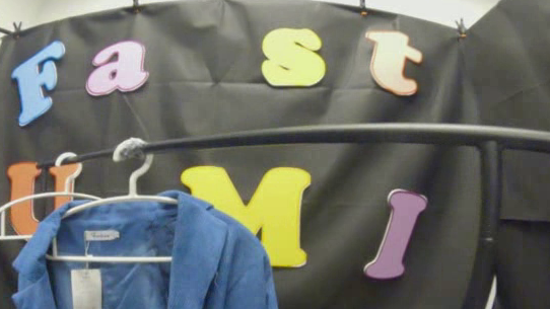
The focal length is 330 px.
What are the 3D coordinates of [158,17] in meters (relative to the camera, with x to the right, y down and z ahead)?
(-0.381, -0.597, 1.047)

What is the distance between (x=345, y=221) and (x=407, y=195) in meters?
0.20

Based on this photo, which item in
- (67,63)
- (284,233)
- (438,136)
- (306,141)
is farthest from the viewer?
(67,63)

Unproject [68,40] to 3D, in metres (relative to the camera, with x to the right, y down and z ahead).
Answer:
(-0.739, -0.564, 1.005)

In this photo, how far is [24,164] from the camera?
87.1cm

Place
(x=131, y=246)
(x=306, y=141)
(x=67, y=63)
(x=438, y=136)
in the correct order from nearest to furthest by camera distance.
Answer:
(x=438, y=136)
(x=306, y=141)
(x=131, y=246)
(x=67, y=63)

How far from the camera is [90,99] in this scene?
94.4cm

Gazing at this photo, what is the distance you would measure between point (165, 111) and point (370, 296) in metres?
0.86

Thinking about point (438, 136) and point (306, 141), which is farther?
point (306, 141)

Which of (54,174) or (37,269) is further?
(54,174)

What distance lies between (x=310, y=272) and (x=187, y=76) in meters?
0.76

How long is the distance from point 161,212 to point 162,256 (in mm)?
76

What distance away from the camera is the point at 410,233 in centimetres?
85.2

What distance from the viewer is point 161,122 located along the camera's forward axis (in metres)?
0.93

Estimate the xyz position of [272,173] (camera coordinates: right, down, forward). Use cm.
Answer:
(-0.7, 5.9, 89.1)

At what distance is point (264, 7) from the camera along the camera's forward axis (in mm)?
1072

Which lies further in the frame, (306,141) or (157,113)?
(157,113)

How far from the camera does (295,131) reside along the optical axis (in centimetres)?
30.7

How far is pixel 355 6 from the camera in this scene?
43.30 inches

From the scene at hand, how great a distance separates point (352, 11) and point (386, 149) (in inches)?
24.50

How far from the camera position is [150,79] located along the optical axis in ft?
3.19

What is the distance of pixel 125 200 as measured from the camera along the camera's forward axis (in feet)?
1.41

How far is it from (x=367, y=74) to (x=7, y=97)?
129.3cm
